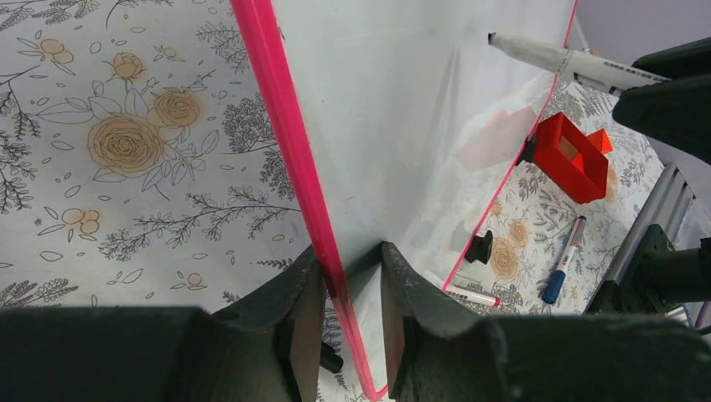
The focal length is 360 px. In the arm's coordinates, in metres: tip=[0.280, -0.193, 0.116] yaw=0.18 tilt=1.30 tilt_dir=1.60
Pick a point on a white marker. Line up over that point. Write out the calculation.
White marker: at (482, 297)
Going straight down, the gripper lands at: (351, 250)
Offset right in the image ≈ 0.180 m
Offset up in the image ≈ 0.004 m
Image right, in the arm's axes = (cos(yaw), sin(yaw)) = (cos(0.18), sin(0.18)) = (0.984, 0.179)
Image up, in the arm's axes = (-sin(yaw), cos(yaw)) = (-0.179, 0.984)
Move = offset right * image right + offset up * image up = 0.180 * (0.984, 0.179) + 0.004 * (-0.179, 0.984) = (0.176, 0.036) m
New position = tip + move = (0.280, -0.193) + (0.176, 0.036) = (0.456, -0.157) m
Distance to move = sqrt(0.176^2 + 0.036^2) = 0.180 m
Lined up before moving (within 0.02 m)? 0.180 >= 0.02, so no
